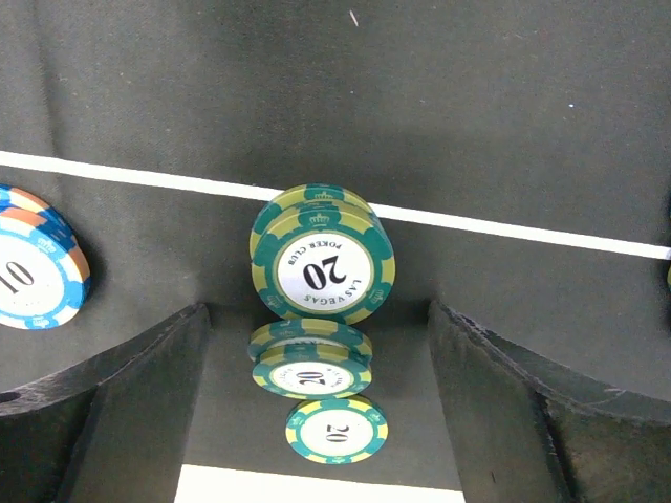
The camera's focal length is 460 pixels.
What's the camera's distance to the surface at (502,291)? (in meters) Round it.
0.15 meters
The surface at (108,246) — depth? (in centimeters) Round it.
14 centimeters
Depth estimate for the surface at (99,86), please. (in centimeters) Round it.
11 centimeters
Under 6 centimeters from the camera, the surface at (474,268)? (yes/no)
no
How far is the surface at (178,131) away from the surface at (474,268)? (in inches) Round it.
4 inches
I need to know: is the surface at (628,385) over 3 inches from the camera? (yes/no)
yes
